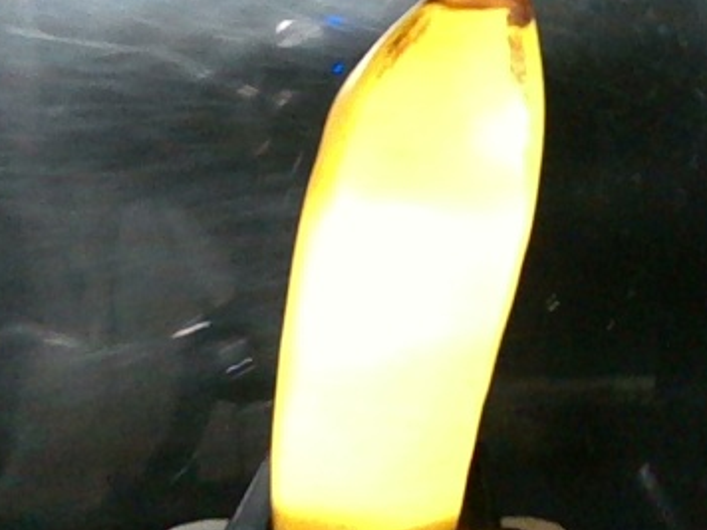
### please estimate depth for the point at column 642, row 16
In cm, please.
17.0

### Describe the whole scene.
A bright yellow banana with brown marks near its top stands out against a dark, scuffed surface with some glints of light. The middle of it is so strongly lit that it looks almost white. Dark parts of what seems to be the gripper show at the bottom edge.

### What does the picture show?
The picture shows a close-up of an overexposed yellow banana in front of a dark, scratched background.

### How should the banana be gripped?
Hold it gently around the middle so that it doesn't bruise.

